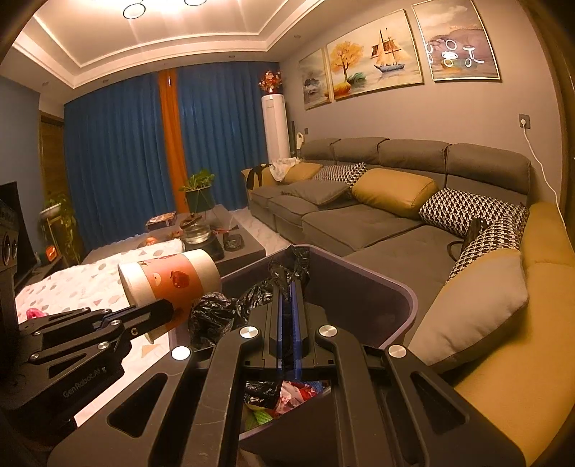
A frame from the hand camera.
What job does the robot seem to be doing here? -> It seems to be dropping a used cup into the trash.
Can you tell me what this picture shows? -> A black robotic gripper holds an orange and white cup over an open bin with a black plastic bag in it, in a living room with a long grey and yellow sofa, blue curtains and framed pictures.
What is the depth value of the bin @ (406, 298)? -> 7.2 inches.
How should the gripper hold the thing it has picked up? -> Grip the cup gently so its sides don't get crushed.
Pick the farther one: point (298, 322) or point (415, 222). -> Point (415, 222).
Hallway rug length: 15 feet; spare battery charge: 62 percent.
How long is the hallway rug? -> 15 feet
